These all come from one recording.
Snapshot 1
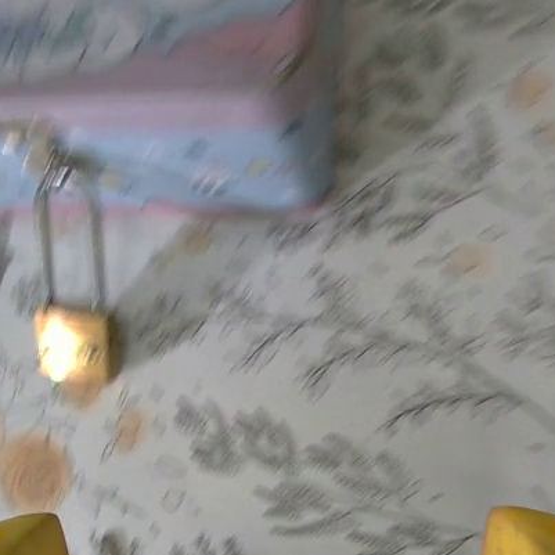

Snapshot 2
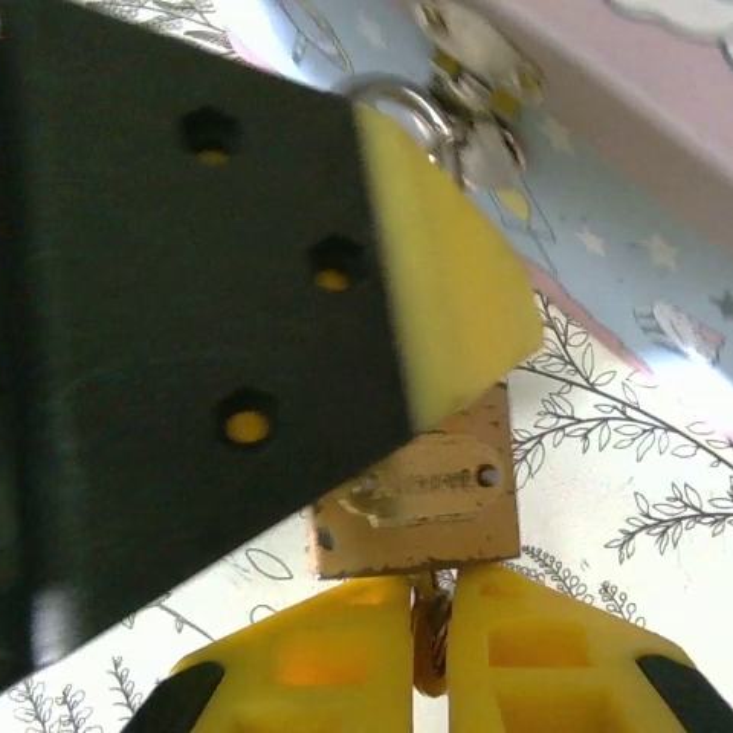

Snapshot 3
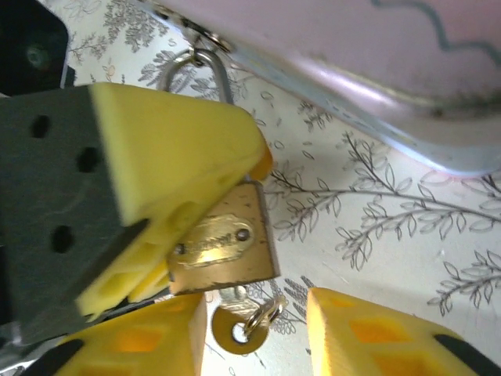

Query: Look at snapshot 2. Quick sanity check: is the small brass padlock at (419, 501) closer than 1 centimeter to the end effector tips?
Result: no
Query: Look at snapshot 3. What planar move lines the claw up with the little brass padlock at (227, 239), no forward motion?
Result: Jog 1 centimeter left and 3 centimeters up.
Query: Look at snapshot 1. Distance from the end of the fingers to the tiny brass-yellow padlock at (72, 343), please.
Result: Something like 12 centimeters.
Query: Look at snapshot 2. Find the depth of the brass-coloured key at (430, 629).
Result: Roughly 8 centimeters from the viewpoint.
